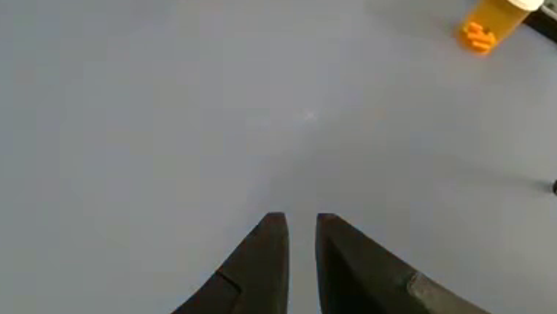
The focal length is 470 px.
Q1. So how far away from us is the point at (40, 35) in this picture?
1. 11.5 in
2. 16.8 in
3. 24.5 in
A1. 1

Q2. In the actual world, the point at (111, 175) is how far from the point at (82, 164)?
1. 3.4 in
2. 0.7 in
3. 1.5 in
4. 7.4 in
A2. 2

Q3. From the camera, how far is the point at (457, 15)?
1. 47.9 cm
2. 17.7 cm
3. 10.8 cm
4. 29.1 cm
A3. 1

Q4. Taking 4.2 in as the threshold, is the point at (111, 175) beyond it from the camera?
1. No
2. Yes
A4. 2

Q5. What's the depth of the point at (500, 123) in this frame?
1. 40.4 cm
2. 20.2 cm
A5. 1

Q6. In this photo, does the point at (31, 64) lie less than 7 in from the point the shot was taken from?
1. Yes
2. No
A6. 2

